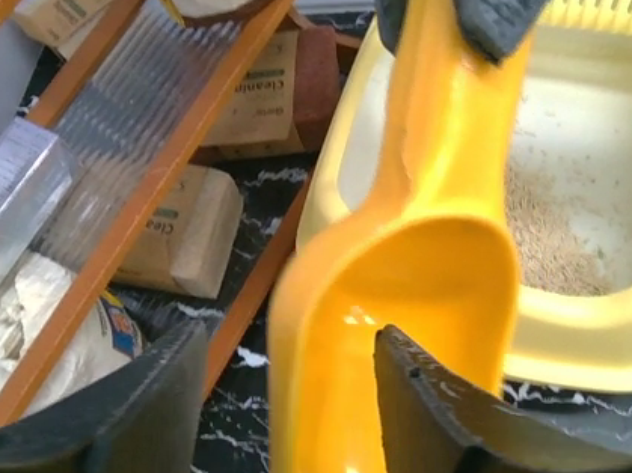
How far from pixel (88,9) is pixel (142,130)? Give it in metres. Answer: around 0.311 metres
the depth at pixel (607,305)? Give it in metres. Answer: around 0.316 metres
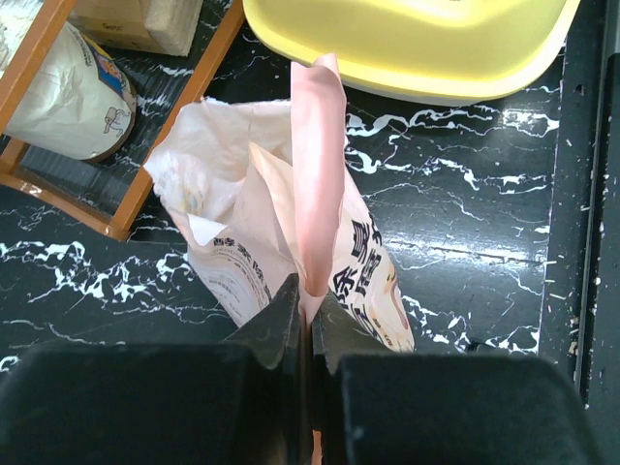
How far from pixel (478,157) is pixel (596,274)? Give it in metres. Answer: around 0.154 metres
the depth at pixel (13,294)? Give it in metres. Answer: around 0.438 metres
